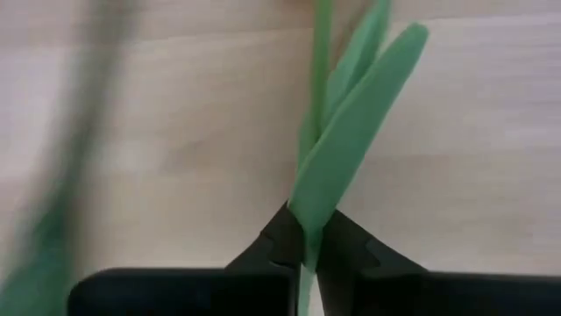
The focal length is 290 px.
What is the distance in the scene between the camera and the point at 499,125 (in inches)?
4.20

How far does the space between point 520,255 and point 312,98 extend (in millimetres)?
117

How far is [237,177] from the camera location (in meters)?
0.116

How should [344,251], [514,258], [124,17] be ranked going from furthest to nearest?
1. [514,258]
2. [124,17]
3. [344,251]

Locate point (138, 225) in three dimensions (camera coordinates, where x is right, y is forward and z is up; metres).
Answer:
(-0.063, 0.124, -0.029)

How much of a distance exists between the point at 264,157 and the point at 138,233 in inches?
2.65

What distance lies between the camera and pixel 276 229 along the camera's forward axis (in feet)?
0.251

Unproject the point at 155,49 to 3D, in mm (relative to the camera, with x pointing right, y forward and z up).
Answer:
(-45, 101, 39)

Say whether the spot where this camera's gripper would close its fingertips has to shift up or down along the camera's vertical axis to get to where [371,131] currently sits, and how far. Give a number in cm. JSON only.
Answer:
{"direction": "up", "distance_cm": 2.9}

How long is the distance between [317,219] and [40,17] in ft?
0.385

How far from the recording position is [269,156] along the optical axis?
0.370ft

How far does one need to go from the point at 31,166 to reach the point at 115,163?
3.6 centimetres

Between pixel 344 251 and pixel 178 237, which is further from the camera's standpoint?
pixel 178 237

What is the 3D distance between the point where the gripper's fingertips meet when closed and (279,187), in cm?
1.6

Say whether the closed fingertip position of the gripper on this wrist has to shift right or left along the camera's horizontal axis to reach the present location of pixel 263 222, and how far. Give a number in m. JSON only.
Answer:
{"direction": "left", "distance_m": 0.018}

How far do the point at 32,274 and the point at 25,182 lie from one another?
47mm

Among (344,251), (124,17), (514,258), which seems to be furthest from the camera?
(514,258)

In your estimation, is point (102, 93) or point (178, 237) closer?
point (102, 93)

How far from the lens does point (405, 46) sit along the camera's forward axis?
0.097m

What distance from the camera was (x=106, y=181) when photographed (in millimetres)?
118

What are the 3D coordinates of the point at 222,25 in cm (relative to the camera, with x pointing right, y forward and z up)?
(-2.1, 9.8, 4.7)

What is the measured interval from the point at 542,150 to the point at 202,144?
0.133 meters

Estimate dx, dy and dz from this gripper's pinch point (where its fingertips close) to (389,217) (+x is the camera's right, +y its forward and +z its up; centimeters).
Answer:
(3.5, 1.1, -0.6)

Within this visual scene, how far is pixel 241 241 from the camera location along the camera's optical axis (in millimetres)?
126

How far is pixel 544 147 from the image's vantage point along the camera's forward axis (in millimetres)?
109

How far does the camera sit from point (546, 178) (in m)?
0.113

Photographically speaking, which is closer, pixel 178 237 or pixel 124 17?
pixel 124 17
